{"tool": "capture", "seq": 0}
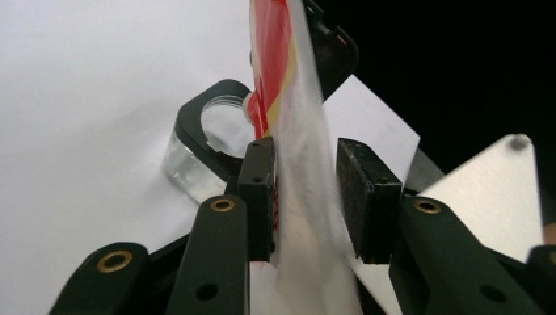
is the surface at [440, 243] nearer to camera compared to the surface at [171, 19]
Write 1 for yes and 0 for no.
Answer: 1
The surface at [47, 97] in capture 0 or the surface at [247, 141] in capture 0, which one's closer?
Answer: The surface at [47, 97] in capture 0.
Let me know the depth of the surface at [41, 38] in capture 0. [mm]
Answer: Maybe 260 millimeters.
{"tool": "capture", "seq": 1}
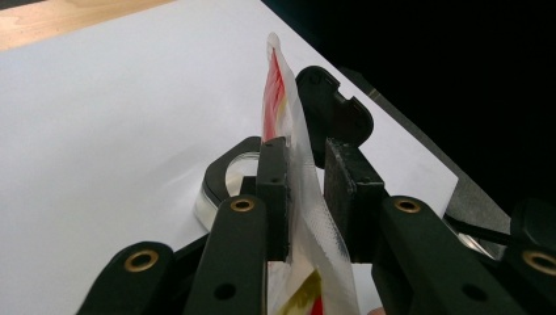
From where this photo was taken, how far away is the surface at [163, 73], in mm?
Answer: 353 millimeters.
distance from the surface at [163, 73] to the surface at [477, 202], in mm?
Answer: Best guess: 1611 millimeters.
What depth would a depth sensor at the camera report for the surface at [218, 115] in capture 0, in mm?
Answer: I'd say 314 millimeters.
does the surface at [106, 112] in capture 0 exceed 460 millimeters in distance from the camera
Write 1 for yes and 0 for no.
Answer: 0
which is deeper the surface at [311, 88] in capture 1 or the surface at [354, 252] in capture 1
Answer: It's the surface at [311, 88] in capture 1.
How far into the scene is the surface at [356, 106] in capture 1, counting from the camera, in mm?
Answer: Somewhere near 207 millimeters.
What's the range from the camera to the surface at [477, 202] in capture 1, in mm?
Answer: About 1428 millimeters from the camera.
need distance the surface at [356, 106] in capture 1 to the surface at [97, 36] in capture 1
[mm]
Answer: Roughly 327 millimeters.
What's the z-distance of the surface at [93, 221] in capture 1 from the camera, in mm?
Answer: The surface at [93, 221] in capture 1 sits about 252 millimeters away.
